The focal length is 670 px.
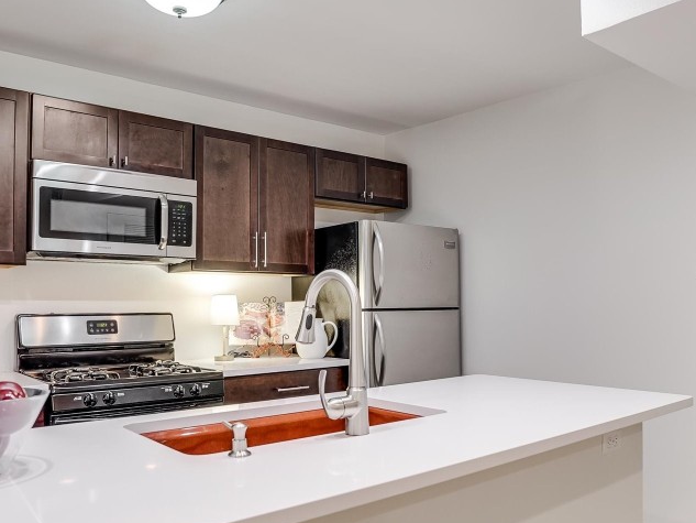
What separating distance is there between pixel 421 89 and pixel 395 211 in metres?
1.18

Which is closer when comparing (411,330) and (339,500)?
(339,500)

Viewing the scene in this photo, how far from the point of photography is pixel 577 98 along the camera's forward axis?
3574mm

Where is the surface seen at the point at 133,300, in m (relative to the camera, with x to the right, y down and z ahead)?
(-1.15, 0.21, 3.72)

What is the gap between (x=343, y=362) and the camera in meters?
3.83

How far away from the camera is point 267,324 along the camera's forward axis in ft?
13.3

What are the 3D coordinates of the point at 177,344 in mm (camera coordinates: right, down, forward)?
(-946, 463, 3841)

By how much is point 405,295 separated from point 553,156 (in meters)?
1.16

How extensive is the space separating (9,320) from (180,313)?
85 cm

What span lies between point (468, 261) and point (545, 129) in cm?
94

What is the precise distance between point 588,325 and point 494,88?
142 centimetres

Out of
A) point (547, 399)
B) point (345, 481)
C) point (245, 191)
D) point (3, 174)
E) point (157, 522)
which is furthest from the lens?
point (245, 191)

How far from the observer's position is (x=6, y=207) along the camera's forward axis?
10.1 ft

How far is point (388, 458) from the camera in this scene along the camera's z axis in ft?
4.47

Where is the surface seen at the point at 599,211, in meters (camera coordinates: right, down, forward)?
(1.34, -0.26, 3.45)

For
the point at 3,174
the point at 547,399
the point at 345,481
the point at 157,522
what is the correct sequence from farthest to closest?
the point at 3,174 > the point at 547,399 > the point at 345,481 > the point at 157,522

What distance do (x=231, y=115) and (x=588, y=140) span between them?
209 cm

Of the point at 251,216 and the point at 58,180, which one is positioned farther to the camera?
the point at 251,216

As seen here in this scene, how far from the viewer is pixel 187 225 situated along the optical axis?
3.54 m

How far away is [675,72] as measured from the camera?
2342mm

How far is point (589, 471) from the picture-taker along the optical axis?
1959mm

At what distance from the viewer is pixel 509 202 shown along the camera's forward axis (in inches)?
155

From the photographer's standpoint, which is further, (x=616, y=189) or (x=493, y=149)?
(x=493, y=149)
